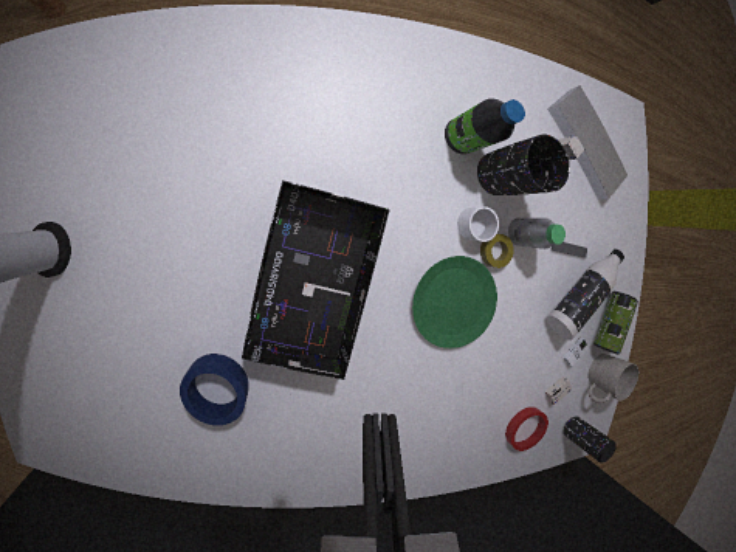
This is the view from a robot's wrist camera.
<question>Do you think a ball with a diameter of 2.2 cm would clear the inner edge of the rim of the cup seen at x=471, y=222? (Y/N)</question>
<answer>Y</answer>
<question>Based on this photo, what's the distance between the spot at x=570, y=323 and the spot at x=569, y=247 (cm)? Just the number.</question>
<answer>14.5</answer>
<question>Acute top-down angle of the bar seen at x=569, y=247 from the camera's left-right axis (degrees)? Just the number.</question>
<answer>9</answer>
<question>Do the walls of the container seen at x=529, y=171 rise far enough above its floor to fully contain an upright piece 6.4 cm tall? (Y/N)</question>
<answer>Y</answer>
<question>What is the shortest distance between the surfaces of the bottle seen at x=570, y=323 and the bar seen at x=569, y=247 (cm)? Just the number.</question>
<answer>1.7</answer>
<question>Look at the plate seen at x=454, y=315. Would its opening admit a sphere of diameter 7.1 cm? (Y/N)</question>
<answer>Y</answer>
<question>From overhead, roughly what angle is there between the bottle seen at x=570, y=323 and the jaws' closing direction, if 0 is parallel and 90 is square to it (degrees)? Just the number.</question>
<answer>42</answer>
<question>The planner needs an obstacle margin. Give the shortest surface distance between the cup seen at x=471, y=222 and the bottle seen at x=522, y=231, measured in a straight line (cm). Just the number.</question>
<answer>4.6</answer>
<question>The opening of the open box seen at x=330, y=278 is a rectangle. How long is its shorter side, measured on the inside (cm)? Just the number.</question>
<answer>13.8</answer>
